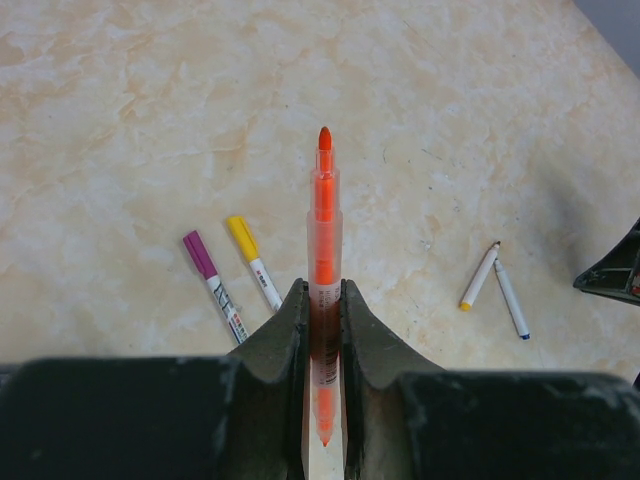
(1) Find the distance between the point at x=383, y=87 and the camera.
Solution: 41.5 cm
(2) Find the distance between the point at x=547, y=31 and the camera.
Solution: 51.8 cm
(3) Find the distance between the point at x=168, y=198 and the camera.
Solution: 32.4 cm
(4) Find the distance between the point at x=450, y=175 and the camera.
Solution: 41.3 cm
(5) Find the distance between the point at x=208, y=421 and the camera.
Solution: 3.4 cm
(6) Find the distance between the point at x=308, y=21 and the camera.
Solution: 40.9 cm
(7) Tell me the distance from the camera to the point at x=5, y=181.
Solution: 29.2 cm
